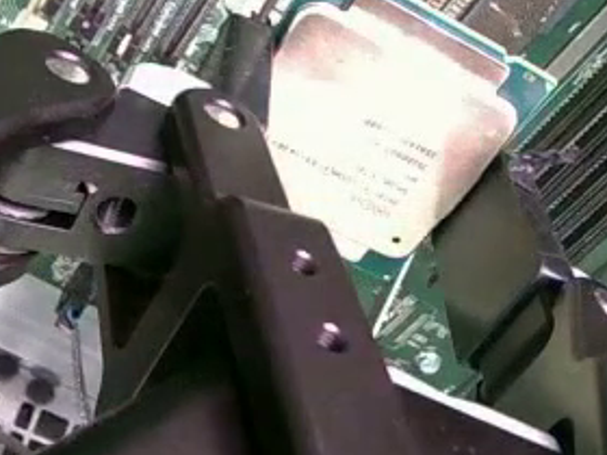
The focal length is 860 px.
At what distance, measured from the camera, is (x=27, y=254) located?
10.3 cm

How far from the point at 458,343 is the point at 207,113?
0.189ft

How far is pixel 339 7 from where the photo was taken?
0.444ft

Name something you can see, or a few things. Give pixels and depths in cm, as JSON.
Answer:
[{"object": "cpu", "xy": [393, 131], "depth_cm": 14.4}]

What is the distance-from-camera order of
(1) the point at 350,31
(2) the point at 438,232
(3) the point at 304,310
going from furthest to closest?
(2) the point at 438,232
(1) the point at 350,31
(3) the point at 304,310

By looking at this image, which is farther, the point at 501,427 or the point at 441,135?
the point at 441,135

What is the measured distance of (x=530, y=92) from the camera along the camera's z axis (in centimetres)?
14.6

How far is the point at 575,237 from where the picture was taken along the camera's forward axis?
0.242m

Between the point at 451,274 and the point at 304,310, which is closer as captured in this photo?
the point at 304,310

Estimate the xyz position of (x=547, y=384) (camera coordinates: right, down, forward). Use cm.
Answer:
(3.1, 2.0, 10.9)

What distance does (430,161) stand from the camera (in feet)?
0.484

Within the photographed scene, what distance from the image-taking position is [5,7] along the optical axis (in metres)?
0.210

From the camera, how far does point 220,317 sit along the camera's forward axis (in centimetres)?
8.4

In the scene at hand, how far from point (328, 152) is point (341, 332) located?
0.072 m

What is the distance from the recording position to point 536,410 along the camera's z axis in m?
0.107

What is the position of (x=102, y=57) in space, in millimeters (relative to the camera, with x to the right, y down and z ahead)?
(-49, -42, 209)

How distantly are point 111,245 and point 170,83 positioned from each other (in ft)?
0.092

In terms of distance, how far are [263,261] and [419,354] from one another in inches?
7.97
